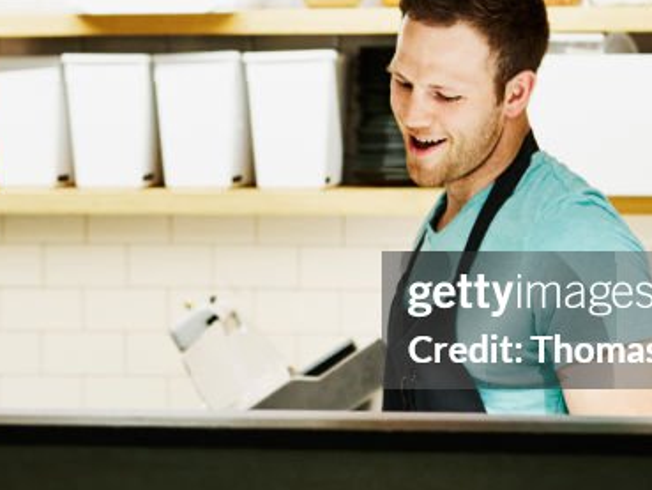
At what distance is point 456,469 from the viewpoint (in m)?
2.01

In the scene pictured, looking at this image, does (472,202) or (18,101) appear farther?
(18,101)

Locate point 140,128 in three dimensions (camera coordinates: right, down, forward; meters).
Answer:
(-0.41, -0.26, 3.26)

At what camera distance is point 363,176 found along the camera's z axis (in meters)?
3.30

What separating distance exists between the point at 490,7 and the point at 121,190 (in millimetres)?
1023

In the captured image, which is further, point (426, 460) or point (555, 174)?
point (555, 174)

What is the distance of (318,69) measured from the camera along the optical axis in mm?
3188

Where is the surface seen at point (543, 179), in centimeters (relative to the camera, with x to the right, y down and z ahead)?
(36, -11, 249)

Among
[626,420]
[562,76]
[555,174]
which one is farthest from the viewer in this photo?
[562,76]

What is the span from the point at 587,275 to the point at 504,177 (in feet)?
0.96

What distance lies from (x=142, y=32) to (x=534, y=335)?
135 cm

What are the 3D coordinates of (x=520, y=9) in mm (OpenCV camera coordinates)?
(351, -425, 2681)

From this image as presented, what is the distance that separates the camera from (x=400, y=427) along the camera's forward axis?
1.99 m

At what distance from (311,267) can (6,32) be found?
37.0 inches

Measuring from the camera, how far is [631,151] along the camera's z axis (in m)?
3.18

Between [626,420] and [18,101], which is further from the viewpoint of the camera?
[18,101]

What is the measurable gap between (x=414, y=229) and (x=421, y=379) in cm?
120

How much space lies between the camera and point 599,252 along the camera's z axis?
7.56 feet

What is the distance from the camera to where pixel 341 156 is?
10.9 feet

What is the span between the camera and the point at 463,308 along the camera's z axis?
239 cm

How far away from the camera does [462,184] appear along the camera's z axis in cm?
263

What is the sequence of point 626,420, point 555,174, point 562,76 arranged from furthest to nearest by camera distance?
point 562,76 > point 555,174 > point 626,420

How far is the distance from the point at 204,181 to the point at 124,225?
42 centimetres
